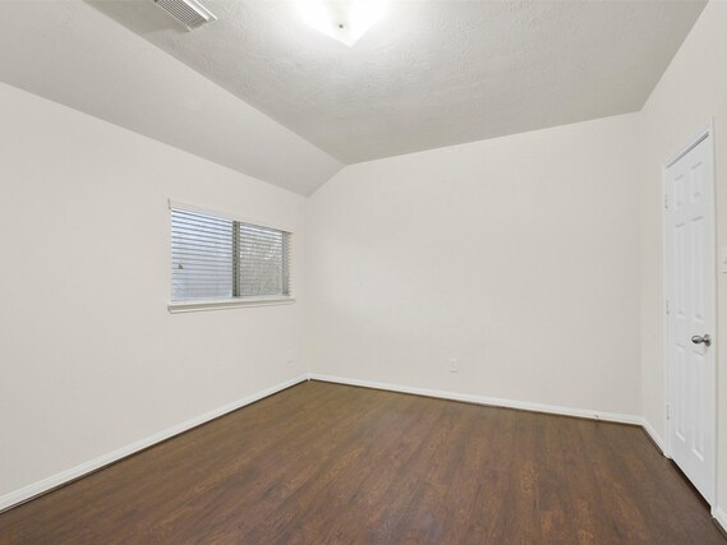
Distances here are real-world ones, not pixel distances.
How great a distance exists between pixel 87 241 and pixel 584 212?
4.01 meters

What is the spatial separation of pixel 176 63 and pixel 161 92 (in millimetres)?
266

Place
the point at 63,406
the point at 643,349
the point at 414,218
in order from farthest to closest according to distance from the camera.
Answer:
the point at 414,218
the point at 643,349
the point at 63,406

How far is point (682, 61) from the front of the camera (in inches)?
78.6

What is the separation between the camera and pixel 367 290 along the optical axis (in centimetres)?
409

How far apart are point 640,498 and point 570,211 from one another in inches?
89.0

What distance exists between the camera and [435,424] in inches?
117

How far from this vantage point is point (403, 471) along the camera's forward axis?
2237 mm

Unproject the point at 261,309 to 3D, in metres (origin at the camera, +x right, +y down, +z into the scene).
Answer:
(-1.14, 0.42, 3.82)

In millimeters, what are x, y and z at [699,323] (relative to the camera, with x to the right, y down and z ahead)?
(1972, 300, 1859)

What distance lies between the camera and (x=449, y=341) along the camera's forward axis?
141 inches

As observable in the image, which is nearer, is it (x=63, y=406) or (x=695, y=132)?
(x=695, y=132)

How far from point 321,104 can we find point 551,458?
3.26m

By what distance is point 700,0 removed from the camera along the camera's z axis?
167cm

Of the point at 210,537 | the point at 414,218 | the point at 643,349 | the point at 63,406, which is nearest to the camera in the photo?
the point at 210,537

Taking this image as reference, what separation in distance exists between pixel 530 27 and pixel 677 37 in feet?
3.10

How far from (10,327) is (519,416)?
3808mm

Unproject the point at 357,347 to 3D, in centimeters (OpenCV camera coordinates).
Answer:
(-7, 94, 414)

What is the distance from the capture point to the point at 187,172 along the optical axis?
9.92 feet

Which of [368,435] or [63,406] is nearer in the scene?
[63,406]

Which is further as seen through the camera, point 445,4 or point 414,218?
point 414,218

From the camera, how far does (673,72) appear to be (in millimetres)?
2129

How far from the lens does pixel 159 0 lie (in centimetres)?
173
